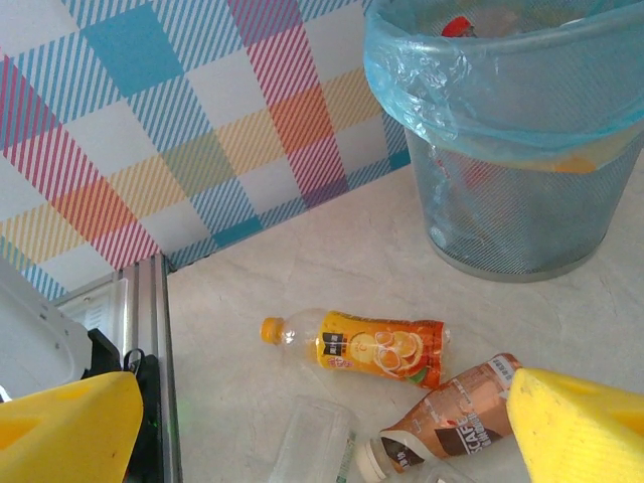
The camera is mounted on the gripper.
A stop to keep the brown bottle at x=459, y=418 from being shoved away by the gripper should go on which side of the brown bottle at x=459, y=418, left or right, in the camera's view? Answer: right
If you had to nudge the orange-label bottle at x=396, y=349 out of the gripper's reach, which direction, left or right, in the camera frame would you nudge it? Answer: right
